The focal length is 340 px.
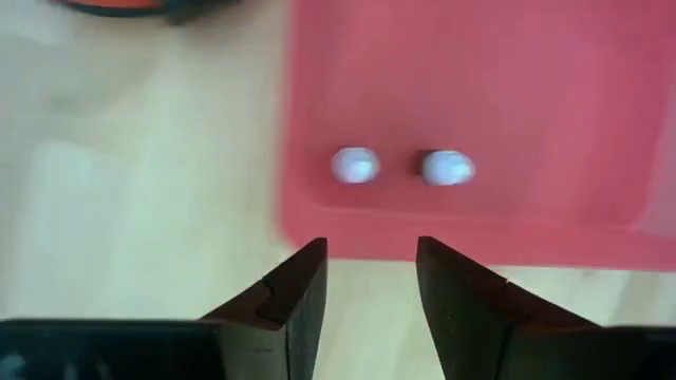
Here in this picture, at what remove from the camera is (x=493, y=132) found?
210mm

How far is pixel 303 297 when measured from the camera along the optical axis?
70mm

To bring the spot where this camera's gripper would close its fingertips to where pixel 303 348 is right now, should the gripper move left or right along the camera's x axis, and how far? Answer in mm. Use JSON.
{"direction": "left", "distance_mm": 18}

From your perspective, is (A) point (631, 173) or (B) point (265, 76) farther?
(A) point (631, 173)

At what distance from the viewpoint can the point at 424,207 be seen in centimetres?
21.2

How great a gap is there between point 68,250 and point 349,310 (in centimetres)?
16.7

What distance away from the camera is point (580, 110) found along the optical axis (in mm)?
215

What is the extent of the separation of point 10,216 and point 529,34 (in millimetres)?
316

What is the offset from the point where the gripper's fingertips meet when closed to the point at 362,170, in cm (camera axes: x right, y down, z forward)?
(0.0, -3.0, 5.5)

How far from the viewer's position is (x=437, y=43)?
20.0 cm

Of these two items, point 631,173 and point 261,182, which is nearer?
point 261,182

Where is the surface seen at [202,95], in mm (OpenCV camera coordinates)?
(-77, -55, 190)

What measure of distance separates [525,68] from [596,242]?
127 mm

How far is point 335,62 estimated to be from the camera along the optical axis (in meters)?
0.195

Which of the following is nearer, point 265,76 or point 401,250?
point 265,76

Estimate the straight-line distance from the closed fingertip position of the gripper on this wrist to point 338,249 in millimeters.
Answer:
102

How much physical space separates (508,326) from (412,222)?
0.157 metres

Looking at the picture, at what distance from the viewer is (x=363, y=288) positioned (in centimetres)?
21.4

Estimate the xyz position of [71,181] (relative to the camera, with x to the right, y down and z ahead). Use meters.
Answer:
(-0.149, -0.007, 0.187)

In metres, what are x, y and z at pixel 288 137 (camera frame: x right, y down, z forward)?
(-0.030, -0.032, 0.198)

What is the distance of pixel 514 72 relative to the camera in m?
0.207

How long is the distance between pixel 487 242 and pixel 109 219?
8.97 inches

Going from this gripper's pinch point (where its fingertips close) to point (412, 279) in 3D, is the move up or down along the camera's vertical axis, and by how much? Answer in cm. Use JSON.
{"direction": "down", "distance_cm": 3.5}

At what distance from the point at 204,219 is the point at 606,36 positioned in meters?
0.270

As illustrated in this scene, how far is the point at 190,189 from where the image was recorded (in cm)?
19.5
